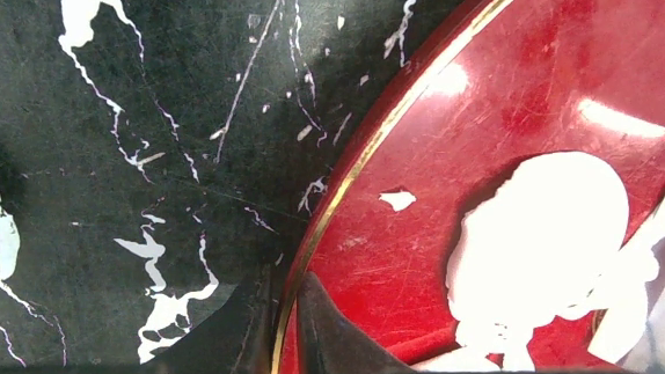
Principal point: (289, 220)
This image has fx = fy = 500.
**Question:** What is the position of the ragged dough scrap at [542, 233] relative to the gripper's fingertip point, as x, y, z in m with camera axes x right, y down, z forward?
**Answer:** (0.077, -0.014, -0.002)

